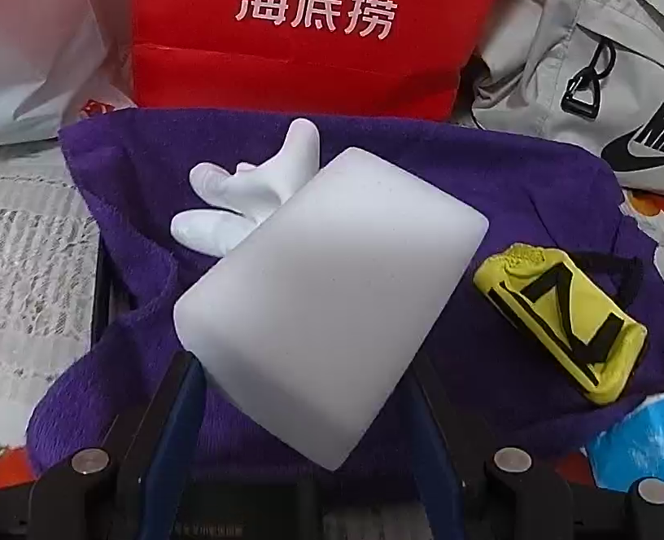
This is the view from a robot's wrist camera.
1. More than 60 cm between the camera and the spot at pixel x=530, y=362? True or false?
false
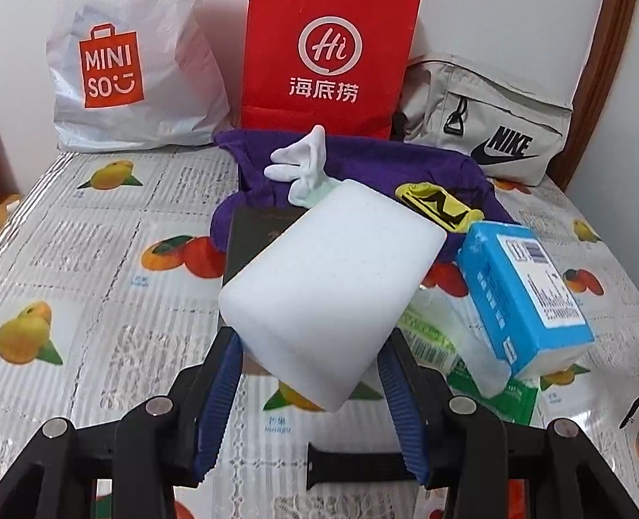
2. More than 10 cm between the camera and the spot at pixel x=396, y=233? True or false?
true
